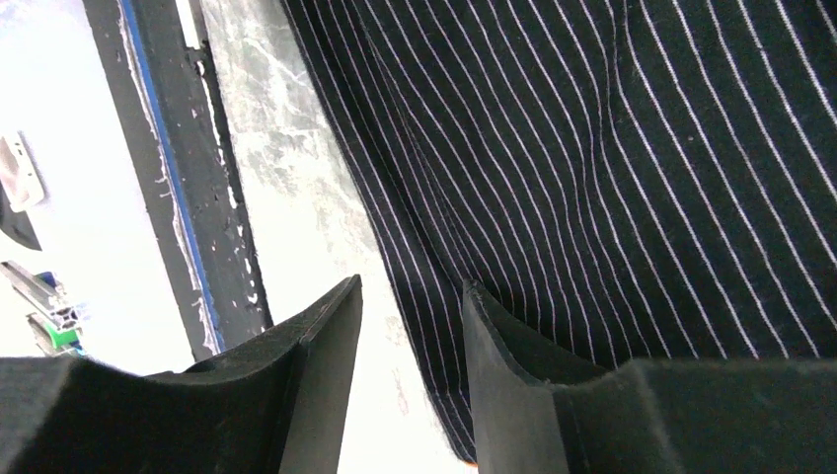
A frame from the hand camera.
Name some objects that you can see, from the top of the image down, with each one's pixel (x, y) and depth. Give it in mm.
- white plastic object: [19, 180]; 484 mm
- green plastic object: [58, 340]; 608 mm

